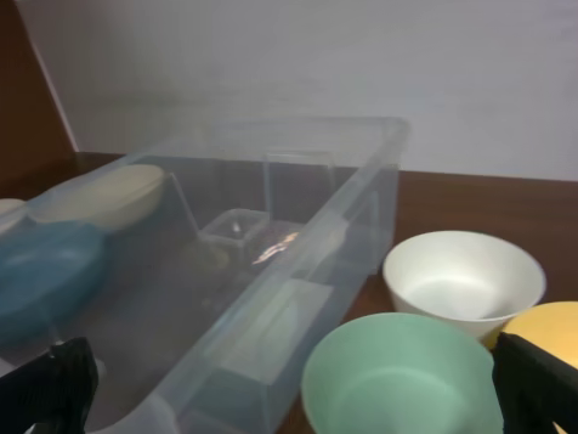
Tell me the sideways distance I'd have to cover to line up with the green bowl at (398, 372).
3.3 inches right
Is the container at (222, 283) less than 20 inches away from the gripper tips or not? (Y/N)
Y
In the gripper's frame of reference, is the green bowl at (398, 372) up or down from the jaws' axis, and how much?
6.1 inches down
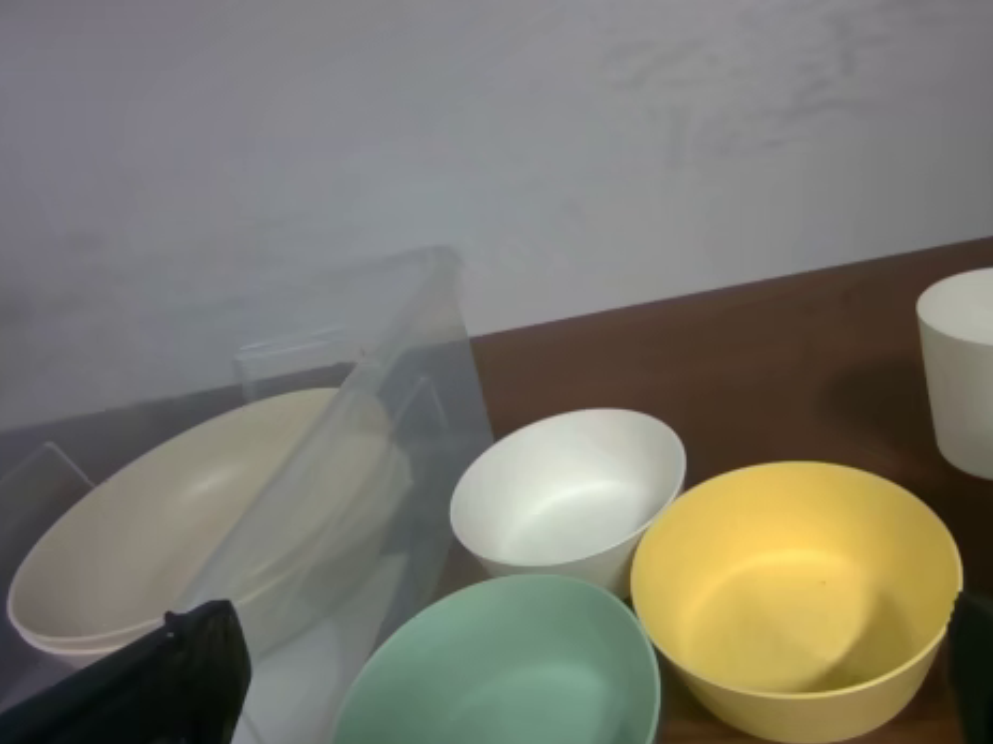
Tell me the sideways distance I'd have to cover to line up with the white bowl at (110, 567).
10.6 inches left
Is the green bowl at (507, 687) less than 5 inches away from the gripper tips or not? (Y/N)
N
